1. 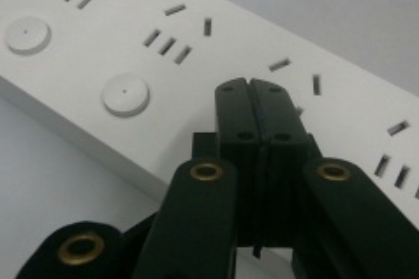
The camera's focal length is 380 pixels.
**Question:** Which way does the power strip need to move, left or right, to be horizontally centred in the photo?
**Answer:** right

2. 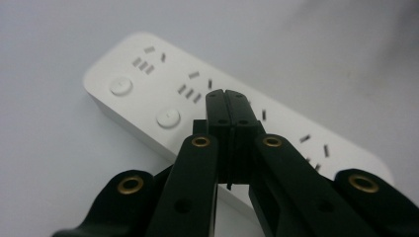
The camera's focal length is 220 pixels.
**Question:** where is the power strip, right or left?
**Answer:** left

